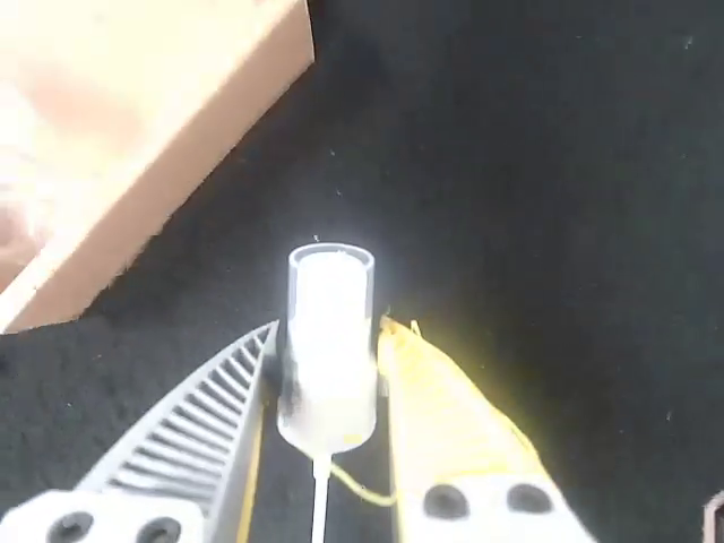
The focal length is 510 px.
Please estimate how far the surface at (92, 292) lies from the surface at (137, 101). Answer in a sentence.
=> From the surface at (92, 292) to the surface at (137, 101) it is 89 mm.
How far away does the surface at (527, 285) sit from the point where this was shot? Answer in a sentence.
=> In camera coordinates, the surface at (527, 285) has a depth of 225 mm.
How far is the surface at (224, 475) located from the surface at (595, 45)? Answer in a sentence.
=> Going straight from the surface at (224, 475) to the surface at (595, 45) covers 235 mm.
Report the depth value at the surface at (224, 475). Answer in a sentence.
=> The range from the camera to the surface at (224, 475) is 85 mm.
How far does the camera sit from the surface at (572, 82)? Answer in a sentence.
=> The depth of the surface at (572, 82) is 229 mm.
